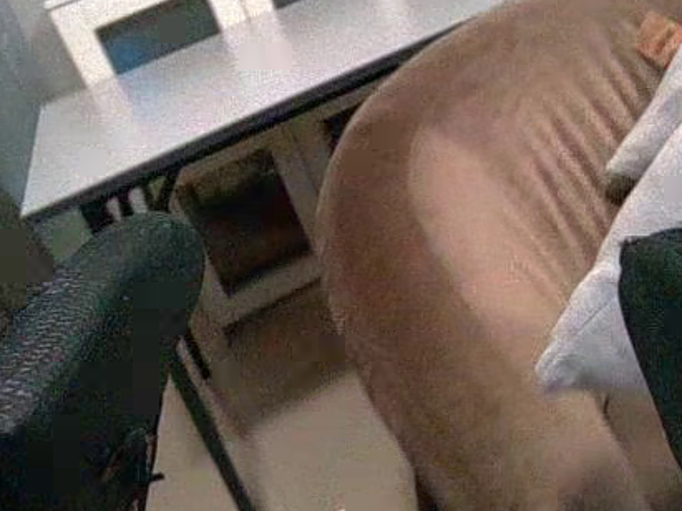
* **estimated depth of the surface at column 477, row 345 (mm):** 494
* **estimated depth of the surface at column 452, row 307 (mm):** 513
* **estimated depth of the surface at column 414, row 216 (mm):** 571
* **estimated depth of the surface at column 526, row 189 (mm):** 675
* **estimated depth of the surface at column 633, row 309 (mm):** 97
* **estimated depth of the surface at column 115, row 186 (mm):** 765
